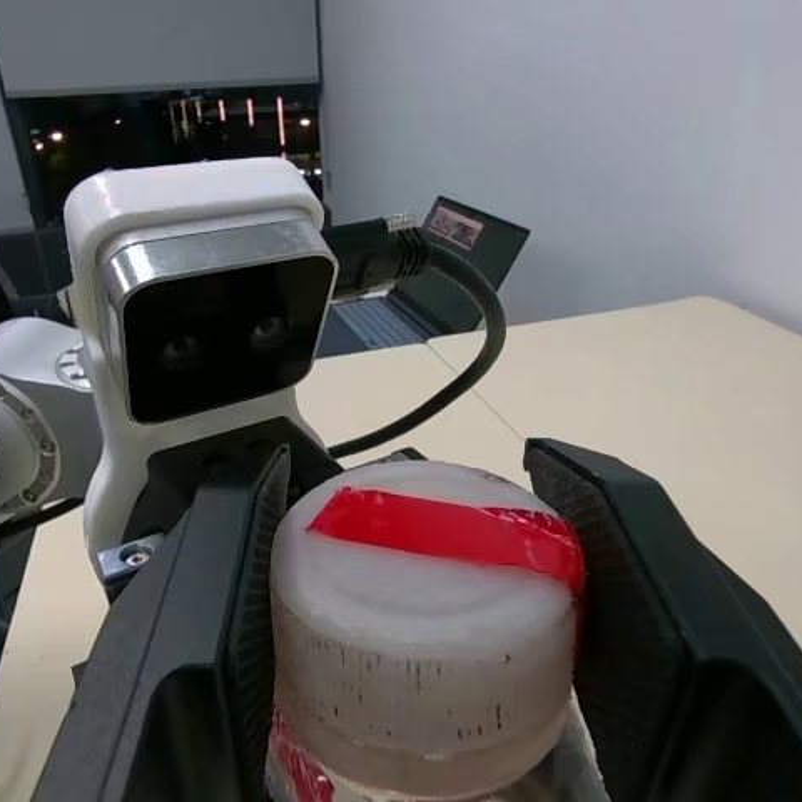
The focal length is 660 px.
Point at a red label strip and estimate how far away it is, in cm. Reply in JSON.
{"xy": [487, 535], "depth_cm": 7.4}
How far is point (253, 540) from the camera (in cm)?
7.2
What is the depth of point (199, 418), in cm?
14.6
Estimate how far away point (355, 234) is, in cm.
13.9
